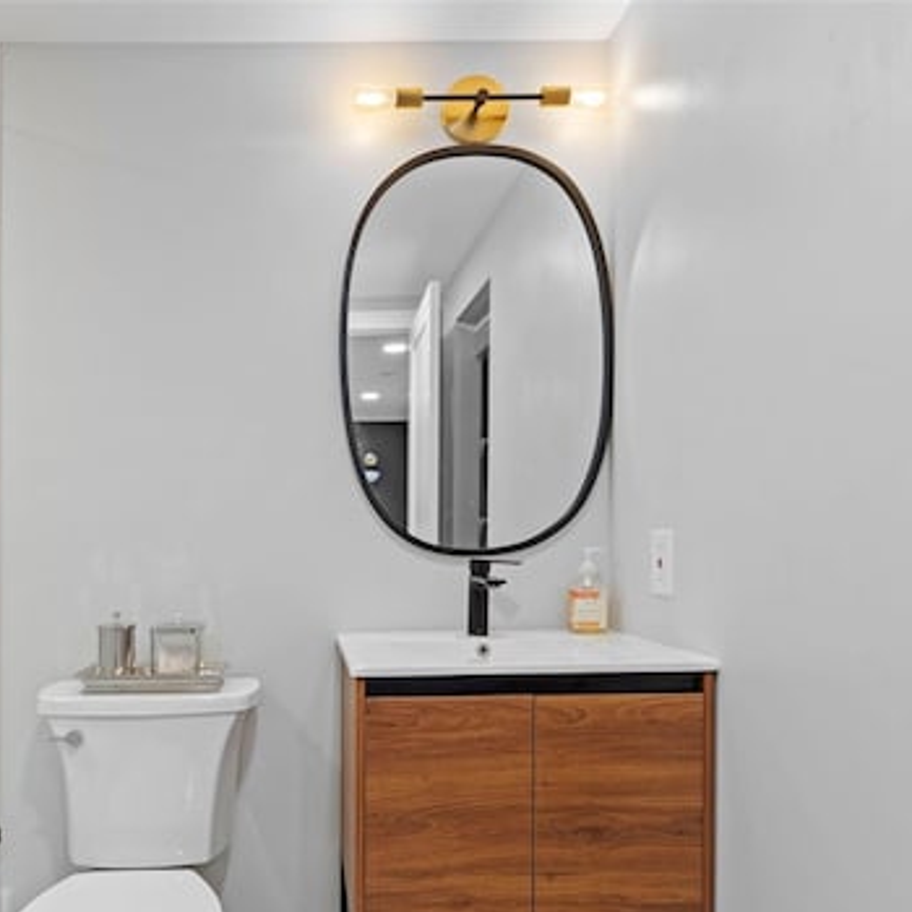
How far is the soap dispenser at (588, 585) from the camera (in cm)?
215.1
